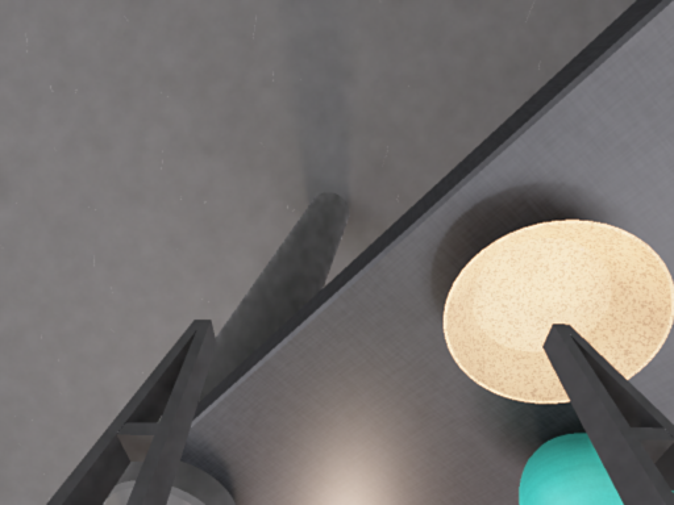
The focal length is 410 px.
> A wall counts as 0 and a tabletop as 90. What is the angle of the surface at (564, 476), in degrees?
6°.
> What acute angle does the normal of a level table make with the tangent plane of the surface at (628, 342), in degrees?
36°.
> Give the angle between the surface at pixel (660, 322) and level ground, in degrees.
63°.
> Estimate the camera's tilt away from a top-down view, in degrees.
25°.
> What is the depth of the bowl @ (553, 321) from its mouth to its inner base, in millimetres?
18 mm.
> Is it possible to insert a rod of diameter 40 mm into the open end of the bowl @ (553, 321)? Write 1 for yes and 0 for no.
1
